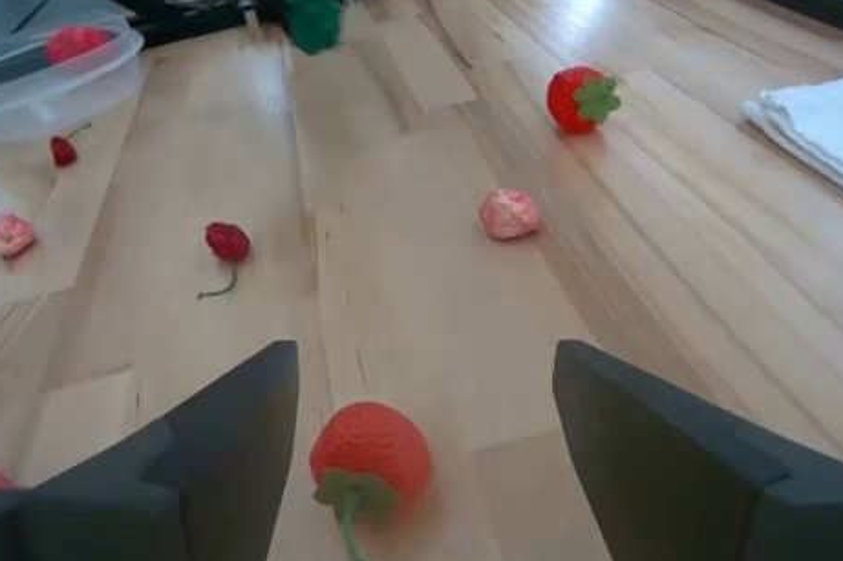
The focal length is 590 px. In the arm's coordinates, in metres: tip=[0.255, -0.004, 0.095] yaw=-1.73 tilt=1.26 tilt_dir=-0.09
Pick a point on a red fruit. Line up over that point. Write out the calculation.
Red fruit: at (370, 455)
Where the gripper would land: below the image
Error right in the image ≈ -0.030 m
Error up in the image ≈ 0.034 m
Image right, in the arm's axes = (cos(yaw), sin(yaw)) = (cos(-1.73), sin(-1.73)) = (-0.159, -0.987)
Image up, in the arm's axes = (-sin(yaw), cos(yaw)) = (0.987, -0.159)
Move = error right · image right + error up · image up = -0.030 · (-0.159, -0.987) + 0.034 · (0.987, -0.159) = (0.038, 0.024) m
Target = tip + move = (0.255, -0.004) + (0.038, 0.024) = (0.293, 0.020) m
Length of the move = √(0.038² + 0.024²) = 0.045 m
Lined up already (within 0.02 m)? 0.045 ≥ 0.02, so no
